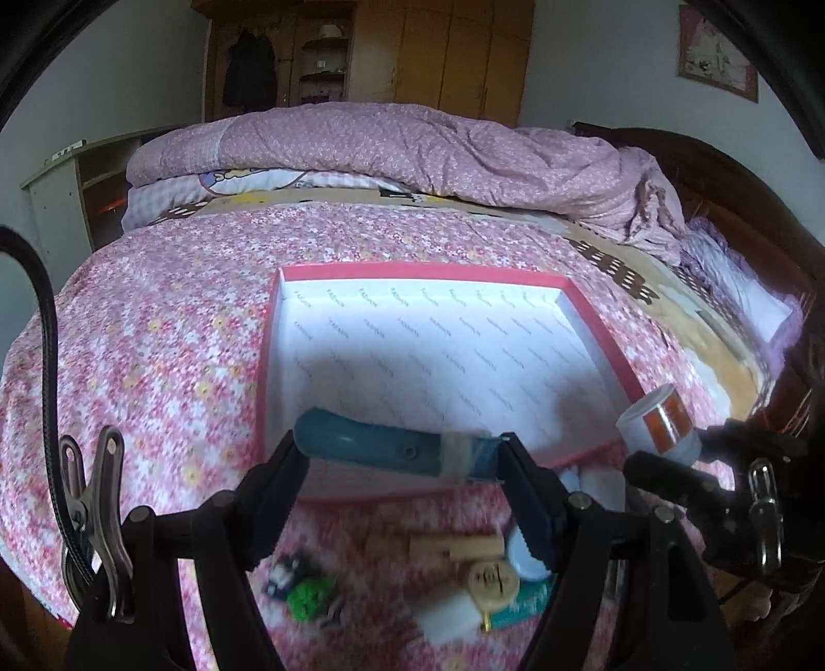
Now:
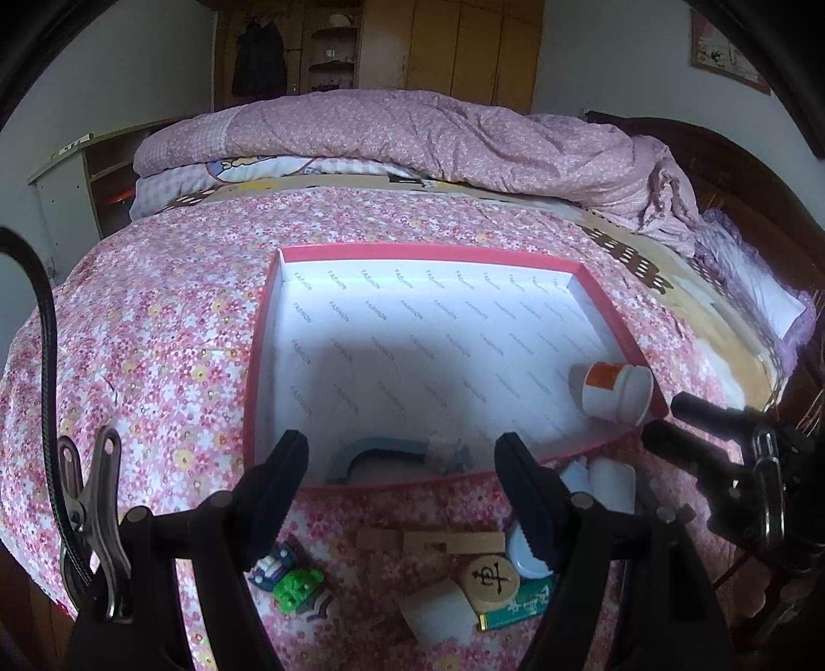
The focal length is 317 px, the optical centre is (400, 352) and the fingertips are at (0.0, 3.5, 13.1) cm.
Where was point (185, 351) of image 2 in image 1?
[188, 368]
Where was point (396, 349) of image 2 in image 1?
[394, 366]
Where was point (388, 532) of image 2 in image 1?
[394, 539]
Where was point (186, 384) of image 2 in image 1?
[191, 401]
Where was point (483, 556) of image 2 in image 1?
[484, 560]
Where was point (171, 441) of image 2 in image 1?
[178, 457]
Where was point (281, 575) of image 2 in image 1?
[293, 585]
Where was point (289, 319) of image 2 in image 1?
[290, 337]
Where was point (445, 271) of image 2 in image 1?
[438, 288]
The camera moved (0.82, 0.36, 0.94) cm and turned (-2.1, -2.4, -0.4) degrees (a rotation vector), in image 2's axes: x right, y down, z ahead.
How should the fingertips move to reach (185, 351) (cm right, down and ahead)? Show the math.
Match in image 1: (188, 368)
Lens distortion: noticeable, but triangulation still works here
Corrected for the turn = (188, 368) rotated by (2.1, 2.4, 0.4) degrees = (207, 355)
Disparity in x = 207 − 185 = 22 px
Pixels from centre = 207 − 400 = -193 px
Depth = (focal length × move right − pixels from centre × move ahead) ÷ disparity = (317 × 0.82 − (-193) × 0.94) ÷ 22 = (259.94 − (-181.42)) ÷ 22 = 441.36 ÷ 22 = 20.1 cm
Right of the camera ≈ -16.3 cm
Down from the camera ≈ 0.0 cm
From the fingertips = (right, down, depth) − fingertips = (-16.3, 0.0, 20.1) − (0.0, 3.5, 13.1) = (-16.3, -3.5, 7.0) cm
Between the fingers? no
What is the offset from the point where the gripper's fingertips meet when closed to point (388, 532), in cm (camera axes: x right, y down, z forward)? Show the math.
Match in image 1: (394, 539)
Lens distortion: noticeable, but triangulation still works here
Corrected for the turn = (394, 539) rotated by (2.1, 2.4, 0.4) degrees = (406, 524)
Disparity in x = 406 − 388 = 18 px
Pixels from centre = 406 − 400 = 6 px
Depth = (focal length × move right − pixels from centre × move ahead) ÷ disparity = (317 × 0.82 − 6 × 0.94) ÷ 18 = (259.94 − 5.64) ÷ 18 = 254.3 ÷ 18 = 14.1 cm
Right of the camera ≈ -0.6 cm
Down from the camera ≈ 9.1 cm
From the fingertips = (right, down, depth) − fingertips = (-0.6, 9.1, 14.1) − (0.0, 3.5, 13.1) = (-0.6, 5.6, 1.0) cm
Between the fingers? no
